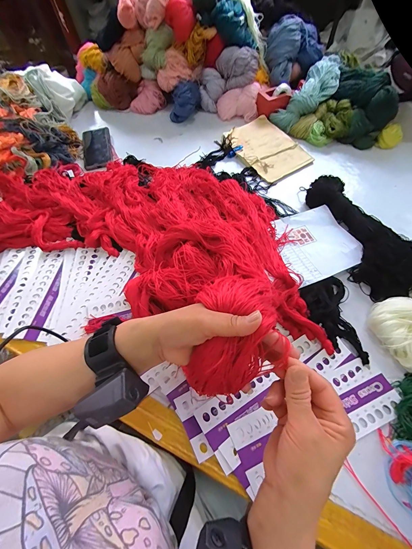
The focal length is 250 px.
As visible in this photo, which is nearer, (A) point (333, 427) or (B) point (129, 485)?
(A) point (333, 427)

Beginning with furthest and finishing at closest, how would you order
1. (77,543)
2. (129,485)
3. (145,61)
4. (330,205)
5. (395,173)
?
(145,61)
(395,173)
(330,205)
(129,485)
(77,543)

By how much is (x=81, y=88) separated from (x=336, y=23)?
79.68 inches

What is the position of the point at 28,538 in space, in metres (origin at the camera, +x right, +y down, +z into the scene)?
(-0.107, 0.159, 0.150)

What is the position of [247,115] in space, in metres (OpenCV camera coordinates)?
(0.119, -0.459, 0.714)

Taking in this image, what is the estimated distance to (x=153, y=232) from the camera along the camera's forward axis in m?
0.506

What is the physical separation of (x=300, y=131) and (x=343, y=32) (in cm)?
185.7

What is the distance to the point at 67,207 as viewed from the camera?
1.745ft

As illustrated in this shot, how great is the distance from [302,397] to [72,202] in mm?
554

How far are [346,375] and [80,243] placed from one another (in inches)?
21.17

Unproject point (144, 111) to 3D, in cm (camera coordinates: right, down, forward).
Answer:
(-19.5, -51.2, 78.1)

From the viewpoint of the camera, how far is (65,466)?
0.647 feet

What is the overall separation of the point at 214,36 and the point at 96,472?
3.075 feet

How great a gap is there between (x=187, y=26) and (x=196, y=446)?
3.164 feet

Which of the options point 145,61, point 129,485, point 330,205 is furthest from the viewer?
point 145,61

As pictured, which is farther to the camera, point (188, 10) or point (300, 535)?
point (188, 10)

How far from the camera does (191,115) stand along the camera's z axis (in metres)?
0.746

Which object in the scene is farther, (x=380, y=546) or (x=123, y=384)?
(x=380, y=546)

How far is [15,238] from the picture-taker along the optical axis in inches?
20.51

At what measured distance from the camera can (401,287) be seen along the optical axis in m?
0.406

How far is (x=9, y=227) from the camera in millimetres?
527

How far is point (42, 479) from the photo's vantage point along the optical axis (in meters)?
0.181

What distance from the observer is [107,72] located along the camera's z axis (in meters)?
0.740
